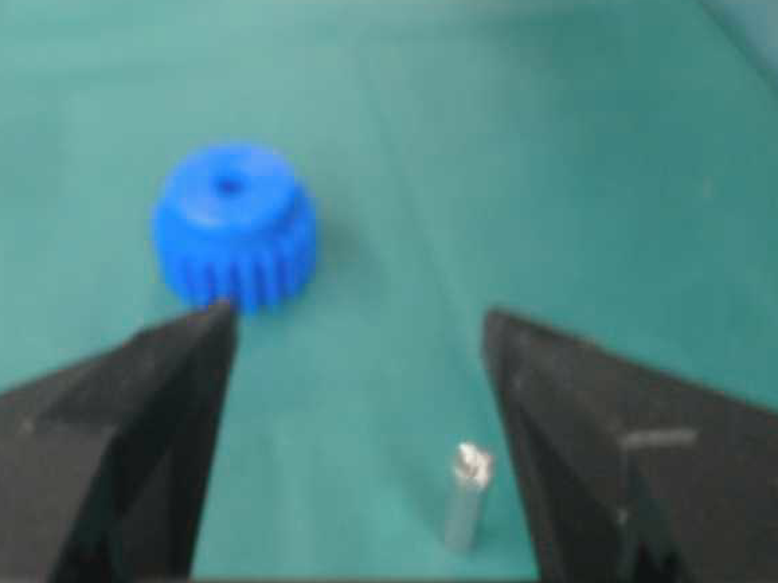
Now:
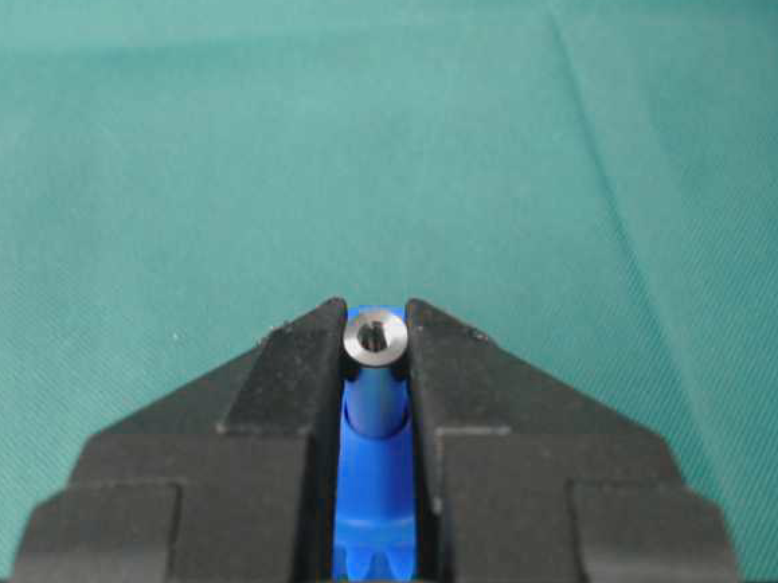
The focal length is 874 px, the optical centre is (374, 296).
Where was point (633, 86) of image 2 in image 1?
[398, 74]
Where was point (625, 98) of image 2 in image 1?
[393, 80]
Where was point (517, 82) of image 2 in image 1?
[328, 74]
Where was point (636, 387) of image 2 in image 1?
[391, 213]
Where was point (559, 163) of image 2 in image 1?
[351, 112]
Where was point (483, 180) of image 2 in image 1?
[305, 122]
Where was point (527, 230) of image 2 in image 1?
[331, 145]
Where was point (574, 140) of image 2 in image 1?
[361, 101]
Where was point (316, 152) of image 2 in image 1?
[202, 112]
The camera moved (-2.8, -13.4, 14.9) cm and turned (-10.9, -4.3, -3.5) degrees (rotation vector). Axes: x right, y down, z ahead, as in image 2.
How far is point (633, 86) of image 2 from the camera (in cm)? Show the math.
Match in image 1: (398, 74)
Lens distortion: small
With the camera's turn undone = (398, 74) rotated by (10.9, 4.3, 3.5) degrees = (488, -112)
Parallax in y = -112 - 86 = -198 px
Pixels from centre = -112 - 296 = -408 px
Depth = (focal length * move down - pixels from centre * move ahead) / parallax = (874 * (-13.4) - (-408) * 14.9) / (-198) = (-11711.6 - (-6079.2)) / (-198) = -5632.4 / (-198) = 28.4 cm
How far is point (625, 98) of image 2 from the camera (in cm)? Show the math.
Match in image 1: (393, 80)
Lens distortion: small
With the camera's turn undone = (393, 80) rotated by (10.9, 4.3, 3.5) degrees = (482, -105)
Parallax in y = -105 - 98 = -203 px
Pixels from centre = -105 - 296 = -401 px
Depth = (focal length * move down - pixels from centre * move ahead) / parallax = (874 * (-13.4) - (-401) * 14.9) / (-203) = (-11711.6 - (-5974.9)) / (-203) = -5736.7 / (-203) = 28.3 cm
